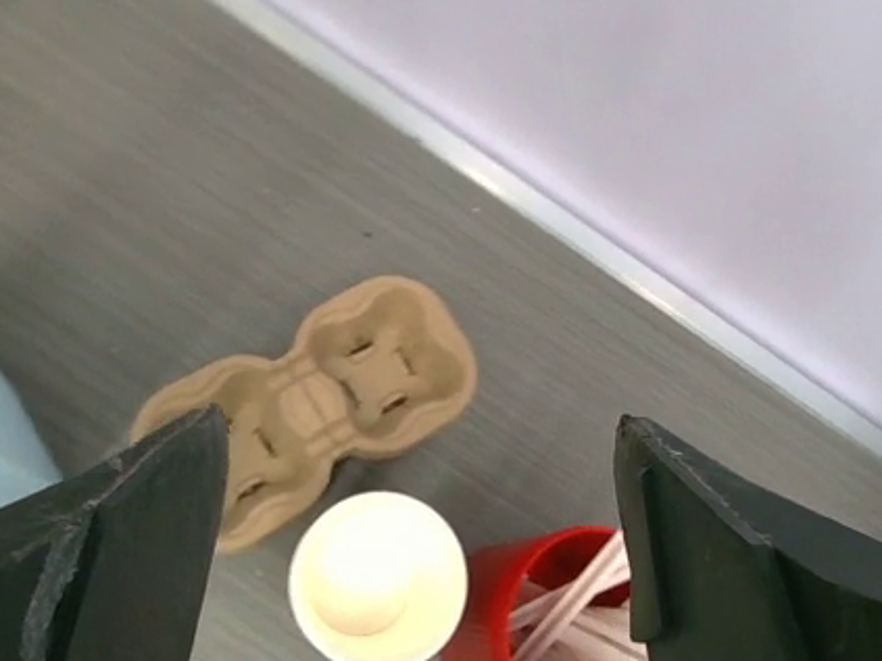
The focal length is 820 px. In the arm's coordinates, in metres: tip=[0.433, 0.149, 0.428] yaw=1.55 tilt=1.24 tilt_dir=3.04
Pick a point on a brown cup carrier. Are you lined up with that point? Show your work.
Brown cup carrier: pixel (376, 376)
Spot straight below the gripper: (302, 560)
Gap right in the image ≈ 0.050 m
Gap up in the image ≈ 0.130 m
Image right, in the arm's axes = (cos(yaw), sin(yaw)) = (cos(1.55), sin(1.55)) = (0.021, 1.000)
Image up, in the arm's axes = (-sin(yaw), cos(yaw)) = (-1.000, 0.021)
Move = gap right · image right + gap up · image up = 0.050 · (0.021, 1.000) + 0.130 · (-1.000, 0.021) = (-0.129, 0.053) m
Target = tip + move = (0.433, 0.149) + (-0.129, 0.053) = (0.304, 0.202) m
Distance to move = √((-0.129)² + 0.053²) = 0.139 m
Lined up (within 0.02 m)? 0.139 ≥ 0.02, so no
